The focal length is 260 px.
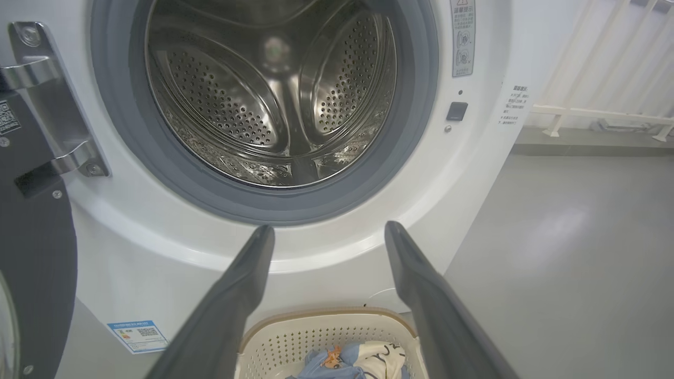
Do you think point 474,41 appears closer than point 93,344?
Yes

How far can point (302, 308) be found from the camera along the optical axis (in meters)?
0.47

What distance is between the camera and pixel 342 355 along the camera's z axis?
408mm

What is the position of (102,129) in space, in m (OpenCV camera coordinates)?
(-0.227, -0.072, 0.244)

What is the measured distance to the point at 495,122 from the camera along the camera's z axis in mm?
317

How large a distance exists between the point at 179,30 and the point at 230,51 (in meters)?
0.10

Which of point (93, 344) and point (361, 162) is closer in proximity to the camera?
point (361, 162)

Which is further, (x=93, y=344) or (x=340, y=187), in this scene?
(x=93, y=344)

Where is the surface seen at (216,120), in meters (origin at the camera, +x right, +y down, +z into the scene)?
(-0.265, -0.182, 0.571)

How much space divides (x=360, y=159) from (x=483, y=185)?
186mm

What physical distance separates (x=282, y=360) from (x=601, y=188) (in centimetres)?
158.3

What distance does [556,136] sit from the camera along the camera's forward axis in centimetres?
147.2

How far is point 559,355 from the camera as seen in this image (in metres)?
0.56

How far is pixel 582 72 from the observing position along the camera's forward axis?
4.275ft

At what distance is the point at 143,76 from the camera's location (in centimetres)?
25.1

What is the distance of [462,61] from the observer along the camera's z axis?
11.06 inches

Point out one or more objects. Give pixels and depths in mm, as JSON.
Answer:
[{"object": "metal hinge", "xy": [52, 105], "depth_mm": 210}]

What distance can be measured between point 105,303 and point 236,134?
0.40m
